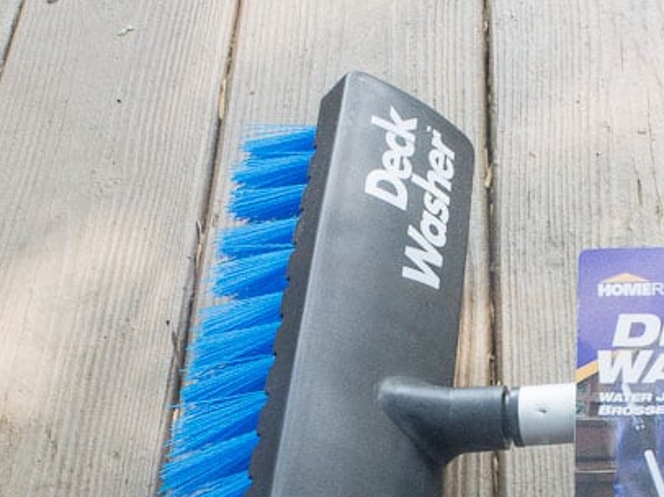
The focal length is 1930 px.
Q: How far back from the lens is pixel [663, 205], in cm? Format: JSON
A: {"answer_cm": 79.9}
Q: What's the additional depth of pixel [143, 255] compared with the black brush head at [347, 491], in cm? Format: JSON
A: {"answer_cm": 17.2}
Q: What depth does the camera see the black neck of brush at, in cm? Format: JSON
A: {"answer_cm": 67.7}
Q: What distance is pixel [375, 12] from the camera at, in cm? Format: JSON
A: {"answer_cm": 88.7}
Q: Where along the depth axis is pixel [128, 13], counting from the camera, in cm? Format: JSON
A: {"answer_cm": 90.7}
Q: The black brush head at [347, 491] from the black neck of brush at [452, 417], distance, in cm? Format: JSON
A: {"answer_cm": 4.8}
